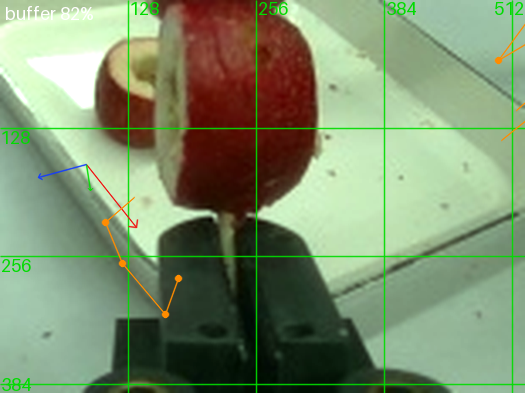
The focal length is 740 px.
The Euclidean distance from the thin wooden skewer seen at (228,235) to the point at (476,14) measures 27.7 cm.
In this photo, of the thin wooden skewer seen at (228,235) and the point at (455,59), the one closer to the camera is the thin wooden skewer seen at (228,235).
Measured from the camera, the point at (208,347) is 7.5 cm away.
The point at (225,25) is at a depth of 8.8 cm.
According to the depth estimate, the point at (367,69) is 27.4 cm from the camera.
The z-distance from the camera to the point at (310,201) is 20.8 cm.
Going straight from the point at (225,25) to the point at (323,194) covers 12.7 cm.
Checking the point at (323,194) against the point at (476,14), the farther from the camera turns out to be the point at (476,14).
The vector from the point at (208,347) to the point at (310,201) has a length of 13.5 cm.
